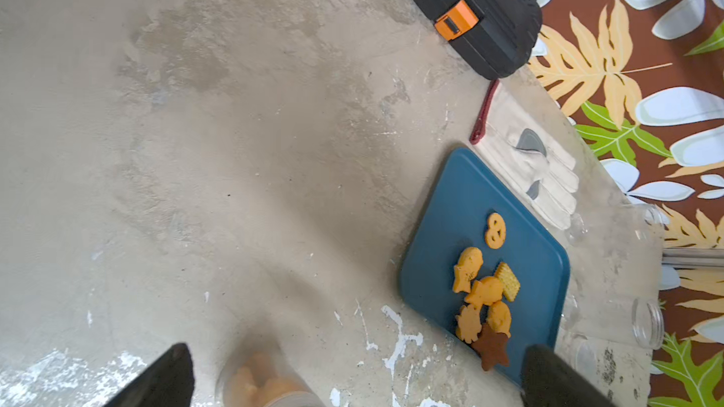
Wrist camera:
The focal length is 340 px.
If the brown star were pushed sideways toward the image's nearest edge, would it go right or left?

Right.

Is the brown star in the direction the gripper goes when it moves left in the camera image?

No.

